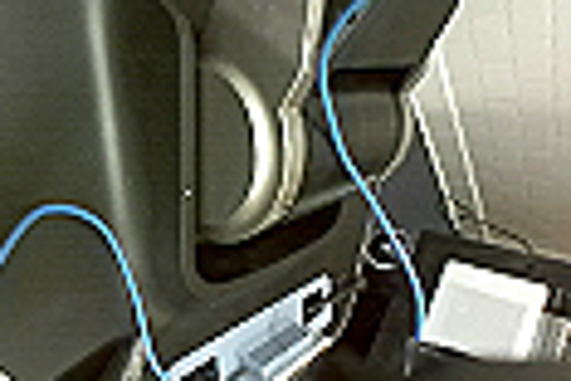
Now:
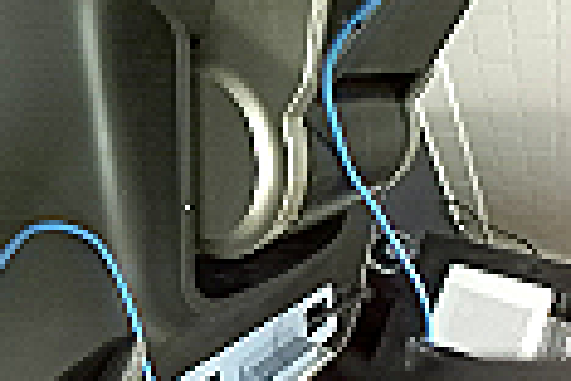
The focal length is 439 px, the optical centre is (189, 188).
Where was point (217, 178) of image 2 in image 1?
[217, 166]
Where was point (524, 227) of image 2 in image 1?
[519, 224]
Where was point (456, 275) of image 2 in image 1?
[451, 271]
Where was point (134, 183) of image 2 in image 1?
[137, 171]
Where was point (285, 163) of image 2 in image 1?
[281, 152]
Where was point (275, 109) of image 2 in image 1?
[273, 100]
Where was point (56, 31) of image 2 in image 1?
[64, 24]
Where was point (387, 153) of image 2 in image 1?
[383, 144]
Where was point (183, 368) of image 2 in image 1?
[186, 349]
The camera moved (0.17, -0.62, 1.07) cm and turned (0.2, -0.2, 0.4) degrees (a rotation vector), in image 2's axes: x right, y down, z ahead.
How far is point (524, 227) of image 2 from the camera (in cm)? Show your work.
In image 1: (519, 224)
Lens distortion: small
Without the rotation = (519, 224) rotated by (-0.2, 0.2, -0.4) degrees = (522, 223)
Disparity in y = 223 − 227 = -4 px, too small to triangulate
Depth by eye ≈ 169.0 cm
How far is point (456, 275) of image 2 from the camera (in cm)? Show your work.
In image 1: (451, 271)
Lens distortion: small
Without the rotation = (451, 271) rotated by (-0.2, 0.2, -0.4) degrees = (454, 271)
Disparity in y = 271 − 275 = -4 px, too small to triangulate
Depth by eye ≈ 110.2 cm
